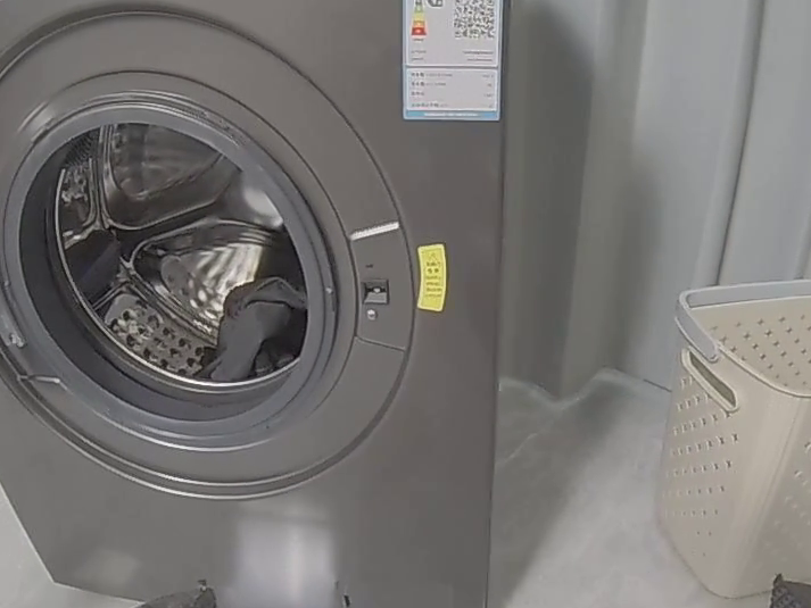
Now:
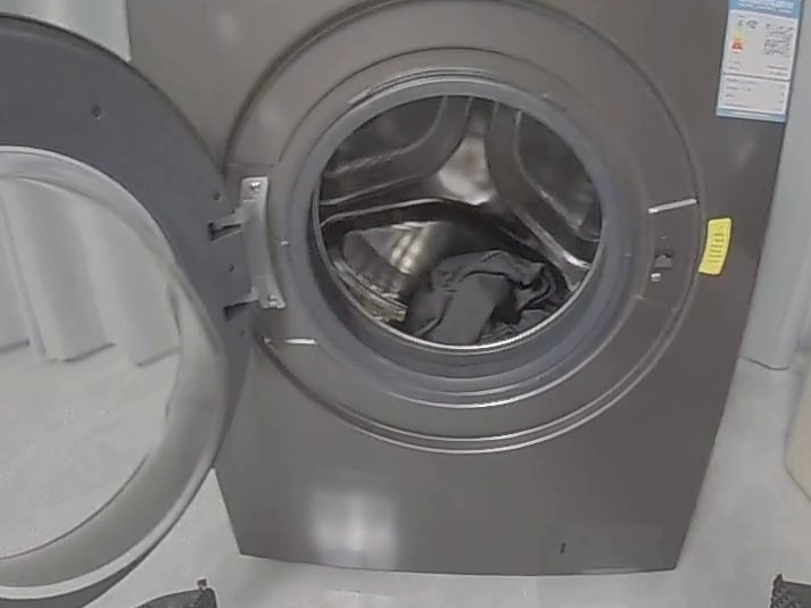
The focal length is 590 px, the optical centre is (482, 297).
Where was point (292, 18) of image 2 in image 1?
out of view
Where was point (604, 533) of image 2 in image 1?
[391, 587]
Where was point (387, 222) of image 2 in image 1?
[195, 245]
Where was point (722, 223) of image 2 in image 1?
[434, 250]
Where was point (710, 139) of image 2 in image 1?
[397, 150]
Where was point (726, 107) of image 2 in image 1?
[415, 109]
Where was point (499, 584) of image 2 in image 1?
out of view
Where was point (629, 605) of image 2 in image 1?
out of view
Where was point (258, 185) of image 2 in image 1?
out of view
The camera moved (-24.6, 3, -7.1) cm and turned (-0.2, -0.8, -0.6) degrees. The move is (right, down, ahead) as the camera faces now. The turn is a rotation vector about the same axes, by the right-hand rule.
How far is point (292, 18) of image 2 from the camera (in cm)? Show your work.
Match in image 1: out of view, so can't triangulate
Depth ≈ 44.4 cm
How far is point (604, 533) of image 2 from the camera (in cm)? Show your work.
Match in image 1: (391, 587)
Lens distortion: too large to triangulate
Depth ≈ 68.9 cm
